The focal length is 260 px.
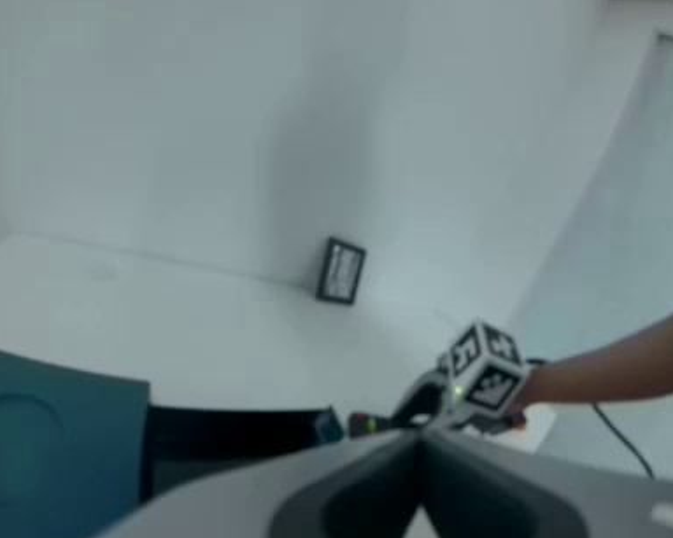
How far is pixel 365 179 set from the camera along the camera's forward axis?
2.063ft

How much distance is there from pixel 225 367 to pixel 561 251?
3.164 ft

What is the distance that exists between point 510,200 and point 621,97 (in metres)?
0.626

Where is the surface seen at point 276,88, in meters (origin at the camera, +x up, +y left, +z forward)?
(0.336, 0.129, 0.472)

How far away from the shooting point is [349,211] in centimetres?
64.9

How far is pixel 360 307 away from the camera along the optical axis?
0.719 m

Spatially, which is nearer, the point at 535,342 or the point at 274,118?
the point at 274,118

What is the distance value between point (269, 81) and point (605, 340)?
3.542ft

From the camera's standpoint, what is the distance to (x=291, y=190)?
575mm

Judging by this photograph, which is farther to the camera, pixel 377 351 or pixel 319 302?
pixel 319 302

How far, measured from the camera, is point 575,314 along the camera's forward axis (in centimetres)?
59.6

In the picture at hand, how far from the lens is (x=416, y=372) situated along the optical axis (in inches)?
19.85

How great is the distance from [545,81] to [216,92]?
1041mm

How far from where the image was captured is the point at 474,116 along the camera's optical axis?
65.2 cm

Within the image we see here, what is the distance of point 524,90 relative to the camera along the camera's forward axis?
66.3cm

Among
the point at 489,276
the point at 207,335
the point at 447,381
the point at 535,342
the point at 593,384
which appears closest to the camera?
the point at 593,384

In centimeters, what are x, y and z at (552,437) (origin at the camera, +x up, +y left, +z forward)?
(-55.3, -67.1, 55.7)

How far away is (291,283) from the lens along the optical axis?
668 millimetres

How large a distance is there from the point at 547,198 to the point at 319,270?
0.809 m

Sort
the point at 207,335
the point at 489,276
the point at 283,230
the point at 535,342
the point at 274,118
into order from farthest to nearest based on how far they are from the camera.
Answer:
1. the point at 489,276
2. the point at 535,342
3. the point at 283,230
4. the point at 274,118
5. the point at 207,335

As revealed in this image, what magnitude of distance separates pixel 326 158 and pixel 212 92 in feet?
0.838

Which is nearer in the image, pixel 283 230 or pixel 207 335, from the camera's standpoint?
pixel 207 335

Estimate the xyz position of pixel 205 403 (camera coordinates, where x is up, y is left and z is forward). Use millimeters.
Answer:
(-143, 153, 275)
